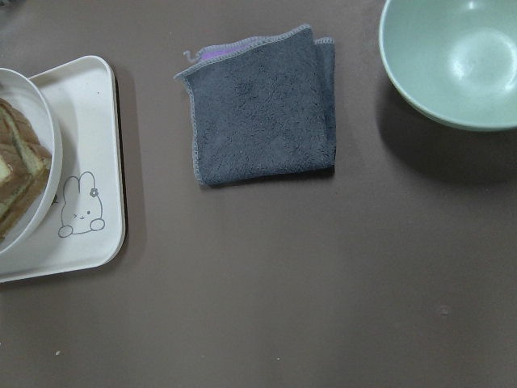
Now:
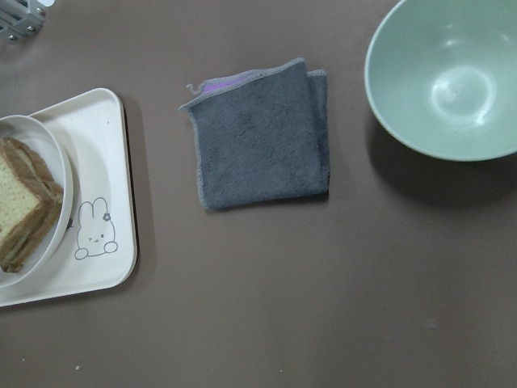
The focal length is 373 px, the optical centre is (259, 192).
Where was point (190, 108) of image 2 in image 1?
[186, 77]
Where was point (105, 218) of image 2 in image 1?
[92, 194]
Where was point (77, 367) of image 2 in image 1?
[57, 352]
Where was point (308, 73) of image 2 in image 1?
[315, 40]
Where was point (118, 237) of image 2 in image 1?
[105, 214]
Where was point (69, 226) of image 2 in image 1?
[54, 202]
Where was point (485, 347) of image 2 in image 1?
[500, 335]
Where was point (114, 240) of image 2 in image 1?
[101, 217]
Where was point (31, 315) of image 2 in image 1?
[10, 296]
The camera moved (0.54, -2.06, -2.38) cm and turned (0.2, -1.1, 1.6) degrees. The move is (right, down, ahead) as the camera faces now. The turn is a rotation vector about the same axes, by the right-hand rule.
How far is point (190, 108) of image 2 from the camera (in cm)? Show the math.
In image 1: (186, 77)
Lens distortion: small
With the camera's turn undone = (186, 77) rotated by (-0.2, 1.1, -1.6) degrees = (190, 81)
Disparity in y = 81 - 108 = -27 px
Pixels from centre = 81 - 192 = -111 px
Depth = (focal length * move down - pixels from centre * move ahead) / disparity = (373 * (-2.06) - (-111) * (-2.38)) / (-27) = (-768.38 - 264.18) / (-27) = -1032.56 / (-27) = 38.2 cm
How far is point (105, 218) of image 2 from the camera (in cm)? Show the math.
In image 1: (92, 194)
Lens distortion: small
With the camera's turn undone = (92, 194) rotated by (-0.2, 1.1, -1.6) degrees = (101, 200)
Disparity in y = 200 - 218 = -18 px
Pixels from centre = 200 - 192 = 8 px
Depth = (focal length * move down - pixels from centre * move ahead) / disparity = (373 * (-2.06) - 8 * (-2.38)) / (-18) = (-768.38 - (-19.04)) / (-18) = -749.34 / (-18) = 41.6 cm
